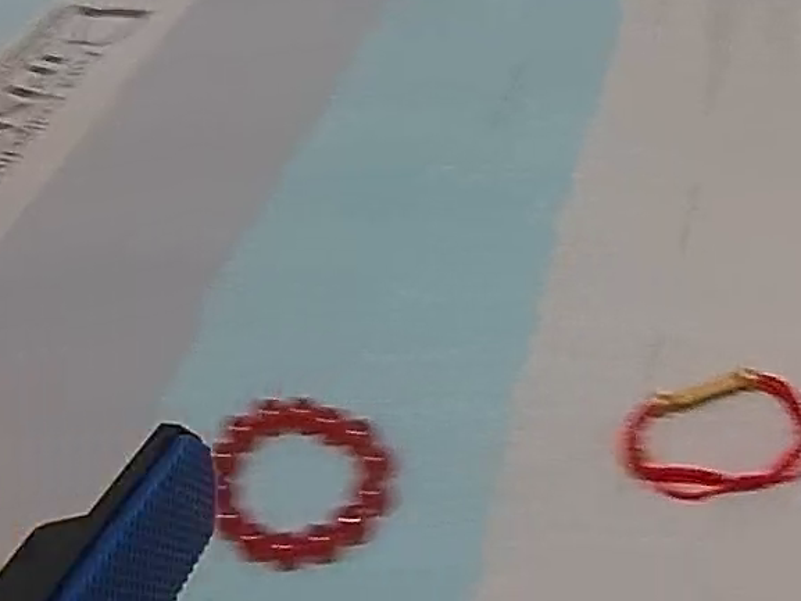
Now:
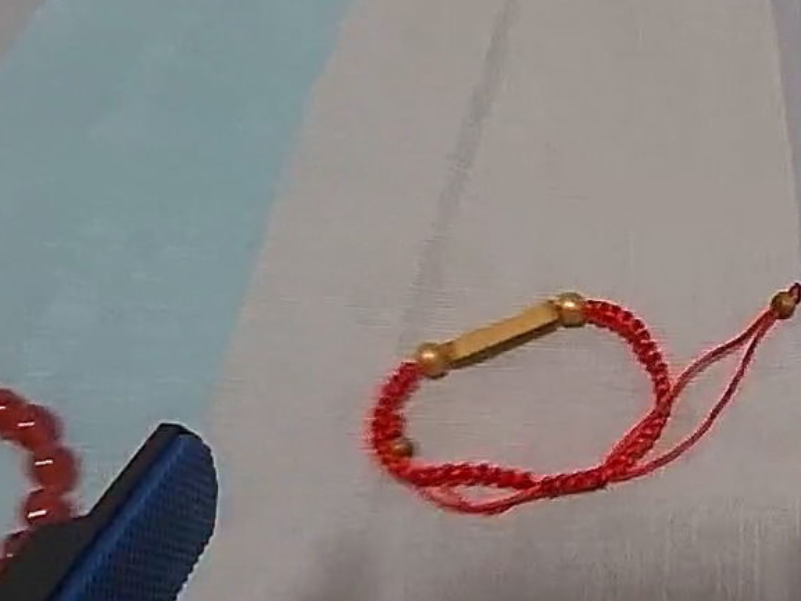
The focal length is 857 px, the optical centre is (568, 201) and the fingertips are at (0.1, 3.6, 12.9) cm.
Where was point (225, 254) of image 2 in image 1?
[507, 327]
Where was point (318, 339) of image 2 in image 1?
[580, 387]
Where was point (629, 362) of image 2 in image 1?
[784, 415]
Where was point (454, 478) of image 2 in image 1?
[673, 476]
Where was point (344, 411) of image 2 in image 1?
[601, 432]
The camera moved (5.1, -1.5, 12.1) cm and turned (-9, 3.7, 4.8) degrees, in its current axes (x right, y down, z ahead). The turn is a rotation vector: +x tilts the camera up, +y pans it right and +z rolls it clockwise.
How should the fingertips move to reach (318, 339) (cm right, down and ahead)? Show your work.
Same point in image 1: (580, 387)
Lens distortion: small
Corrected for the turn = (580, 387) rotated by (9, -3.7, -4.8) degrees = (535, 250)
Parallax in x = 535 - 318 = 217 px
Pixels from centre = 535 - 568 = -33 px
Depth = (focal length · move right - pixels from centre · move ahead) / parallax = (857 · 5.1 - (-33) · 12.1) / 217 = (4370.7 - (-399.3)) / 217 = 4770 / 217 = 22.0 cm
Right of the camera ≈ -6.7 cm
Down from the camera ≈ 3.7 cm
Offset = (right, down, depth) - fingertips = (-6.7, 3.7, 22.0) - (0.1, 3.6, 12.9) = (-6.8, 0.1, 9.1) cm
Is that point where the fingertips would close? no
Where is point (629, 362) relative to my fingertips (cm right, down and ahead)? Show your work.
Same point in image 1: (784, 415)
Lens distortion: too large to triangulate
Estimated depth ≈ 20.5 cm
Right of the camera = (x - centre x) · depth / focal length = (629 - 568) · 20.5 / 857 = 1.5 cm
Down from the camera = (y - centre y) · depth / focal length = (362 - 201) · 20.5 / 857 = 3.9 cm
Offset = (right, down, depth) - fingertips = (1.5, 3.9, 20.5) - (0.1, 3.6, 12.9) = (1.4, 0.3, 7.6) cm
Is that point where the fingertips would close? no
